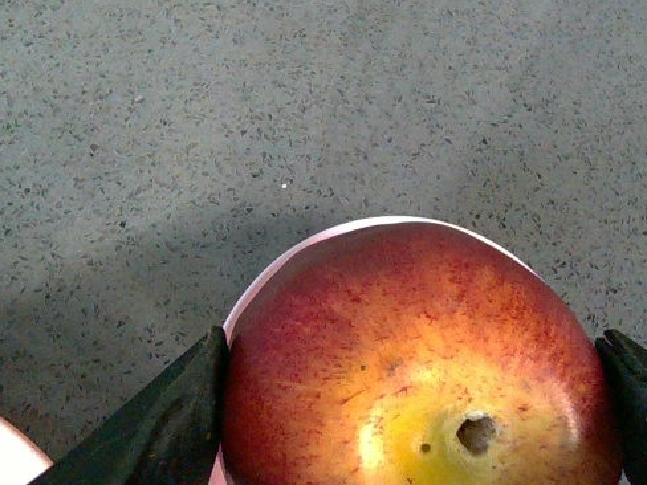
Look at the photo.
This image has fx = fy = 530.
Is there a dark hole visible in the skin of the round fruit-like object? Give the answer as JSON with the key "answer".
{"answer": "yes"}
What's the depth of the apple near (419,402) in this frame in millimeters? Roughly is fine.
roughly 78 millimetres
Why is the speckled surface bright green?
The speckled surface is actually grey, not bright green.
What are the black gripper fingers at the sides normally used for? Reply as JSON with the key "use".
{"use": "grasping and holding objects"}
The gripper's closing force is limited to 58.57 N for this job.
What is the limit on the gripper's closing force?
The closing force is limited to 58.57 N.
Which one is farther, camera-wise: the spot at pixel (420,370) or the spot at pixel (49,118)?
the spot at pixel (49,118)
